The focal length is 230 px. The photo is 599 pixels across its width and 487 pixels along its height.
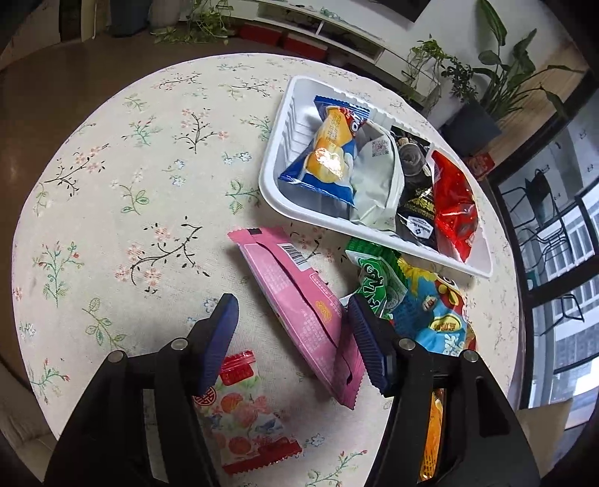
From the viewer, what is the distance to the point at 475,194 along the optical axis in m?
0.335

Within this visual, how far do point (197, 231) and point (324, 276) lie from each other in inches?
3.51

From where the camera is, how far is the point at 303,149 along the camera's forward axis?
20.1 cm

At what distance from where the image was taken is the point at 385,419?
122 mm

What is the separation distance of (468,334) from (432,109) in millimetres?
2098

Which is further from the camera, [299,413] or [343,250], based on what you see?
[343,250]

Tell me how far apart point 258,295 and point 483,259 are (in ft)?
0.864

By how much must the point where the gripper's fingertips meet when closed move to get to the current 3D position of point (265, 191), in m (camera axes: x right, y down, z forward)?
(-0.016, -0.063, 0.002)

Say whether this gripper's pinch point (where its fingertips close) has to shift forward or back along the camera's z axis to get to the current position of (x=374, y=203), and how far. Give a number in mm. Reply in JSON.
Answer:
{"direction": "forward", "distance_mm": 32}

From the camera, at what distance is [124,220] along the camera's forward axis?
0.400ft

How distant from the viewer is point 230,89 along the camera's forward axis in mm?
210

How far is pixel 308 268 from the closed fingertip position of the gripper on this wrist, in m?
0.021

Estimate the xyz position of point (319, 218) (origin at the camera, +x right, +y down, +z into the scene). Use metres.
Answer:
(0.016, -0.013, 0.135)

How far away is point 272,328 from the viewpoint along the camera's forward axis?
0.427ft

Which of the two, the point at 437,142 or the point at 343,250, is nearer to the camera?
the point at 343,250

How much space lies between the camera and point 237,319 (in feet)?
0.364

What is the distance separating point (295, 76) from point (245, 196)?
0.160m

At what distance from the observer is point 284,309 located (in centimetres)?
11.6

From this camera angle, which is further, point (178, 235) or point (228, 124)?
point (228, 124)

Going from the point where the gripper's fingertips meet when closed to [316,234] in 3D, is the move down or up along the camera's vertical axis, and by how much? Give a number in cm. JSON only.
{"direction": "up", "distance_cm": 3.9}

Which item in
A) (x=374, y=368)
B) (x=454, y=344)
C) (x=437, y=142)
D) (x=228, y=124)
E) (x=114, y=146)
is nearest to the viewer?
(x=374, y=368)

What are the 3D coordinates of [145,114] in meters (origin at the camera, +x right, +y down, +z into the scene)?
(-0.137, -0.118, 0.161)

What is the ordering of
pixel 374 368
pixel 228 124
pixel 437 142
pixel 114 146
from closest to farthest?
pixel 374 368 < pixel 114 146 < pixel 228 124 < pixel 437 142

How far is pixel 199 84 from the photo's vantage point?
200mm

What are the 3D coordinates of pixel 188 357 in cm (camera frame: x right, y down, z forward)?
(-3.6, 4.0, 6.6)

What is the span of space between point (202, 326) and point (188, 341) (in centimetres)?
1.1

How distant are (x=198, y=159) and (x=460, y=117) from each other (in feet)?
7.687
